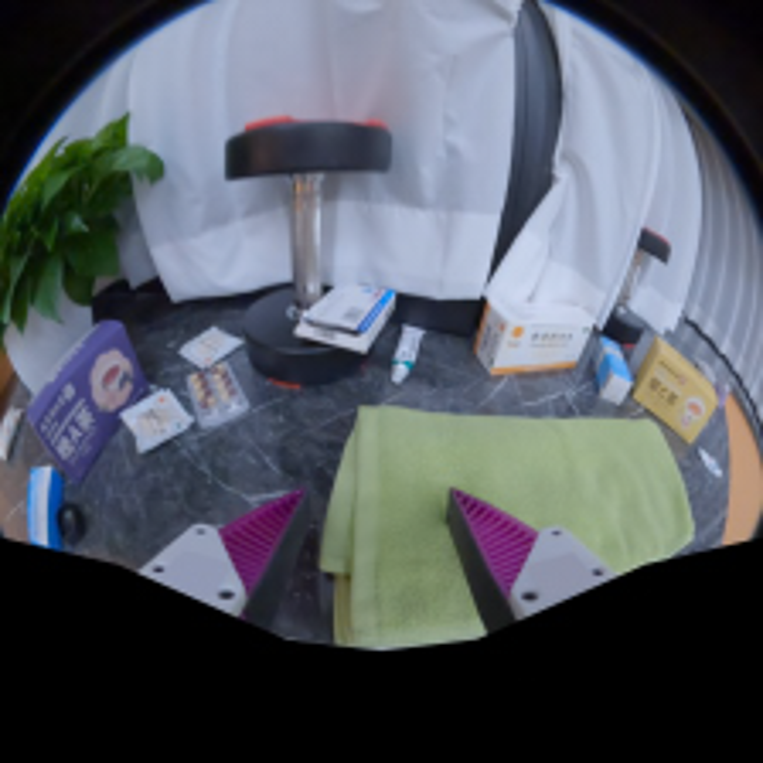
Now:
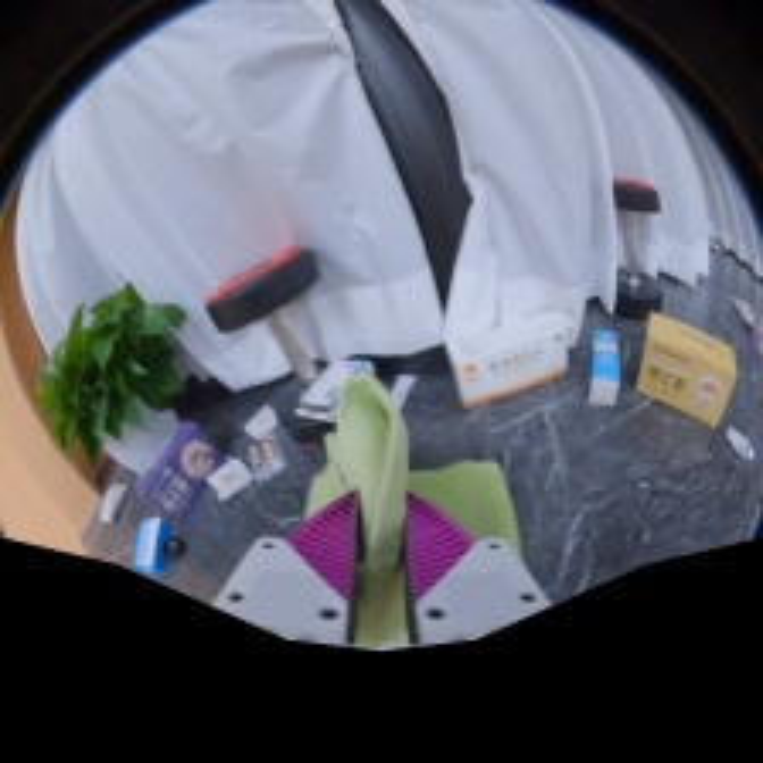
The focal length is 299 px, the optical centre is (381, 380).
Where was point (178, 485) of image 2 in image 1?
[81, 418]
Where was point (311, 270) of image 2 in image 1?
[387, 153]
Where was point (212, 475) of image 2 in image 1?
[130, 410]
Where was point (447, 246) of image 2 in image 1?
[522, 206]
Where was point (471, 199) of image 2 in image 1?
[555, 178]
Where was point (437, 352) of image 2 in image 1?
[465, 309]
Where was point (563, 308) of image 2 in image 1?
[585, 306]
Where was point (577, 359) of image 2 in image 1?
[585, 357]
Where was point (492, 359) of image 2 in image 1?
[537, 328]
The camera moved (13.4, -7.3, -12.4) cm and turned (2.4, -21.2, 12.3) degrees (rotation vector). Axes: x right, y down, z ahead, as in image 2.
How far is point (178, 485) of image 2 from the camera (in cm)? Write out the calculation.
In image 1: (81, 418)
Lens distortion: too large to triangulate
Depth by eye ≈ 39.1 cm
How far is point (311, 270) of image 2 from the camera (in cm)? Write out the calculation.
In image 1: (387, 153)
Lens distortion: too large to triangulate
Depth by eye ≈ 34.7 cm
